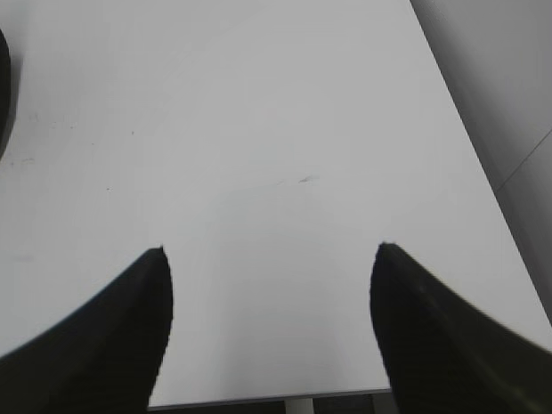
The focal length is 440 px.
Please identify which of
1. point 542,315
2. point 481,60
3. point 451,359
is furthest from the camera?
point 481,60

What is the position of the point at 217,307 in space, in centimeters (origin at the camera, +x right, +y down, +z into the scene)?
(-4.1, 7.1, 31.2)

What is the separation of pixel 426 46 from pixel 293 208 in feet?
0.800

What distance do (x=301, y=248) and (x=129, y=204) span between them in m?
0.143

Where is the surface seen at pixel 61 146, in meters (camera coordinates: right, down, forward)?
(-0.187, -0.053, 0.385)

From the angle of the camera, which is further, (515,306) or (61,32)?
(61,32)

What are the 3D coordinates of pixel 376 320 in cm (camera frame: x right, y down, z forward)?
(2.7, 3.0, 11.9)

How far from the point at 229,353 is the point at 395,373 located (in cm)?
20.9

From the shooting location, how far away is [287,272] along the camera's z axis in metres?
0.326

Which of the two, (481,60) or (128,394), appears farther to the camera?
(481,60)

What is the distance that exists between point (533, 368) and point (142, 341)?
0.074 m

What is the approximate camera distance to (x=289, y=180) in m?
0.366

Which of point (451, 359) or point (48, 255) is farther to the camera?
point (48, 255)

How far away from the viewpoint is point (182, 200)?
354 mm

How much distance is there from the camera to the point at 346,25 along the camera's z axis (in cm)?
46.5

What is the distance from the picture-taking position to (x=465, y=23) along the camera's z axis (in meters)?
0.448

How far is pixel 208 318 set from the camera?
1.012ft

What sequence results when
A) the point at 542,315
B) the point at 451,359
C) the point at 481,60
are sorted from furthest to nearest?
the point at 481,60, the point at 542,315, the point at 451,359

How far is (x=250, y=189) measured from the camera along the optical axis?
1.183 ft

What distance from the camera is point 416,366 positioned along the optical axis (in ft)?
0.306

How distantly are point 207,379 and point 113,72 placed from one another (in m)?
0.303

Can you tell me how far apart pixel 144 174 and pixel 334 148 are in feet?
0.539

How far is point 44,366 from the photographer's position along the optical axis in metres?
0.069
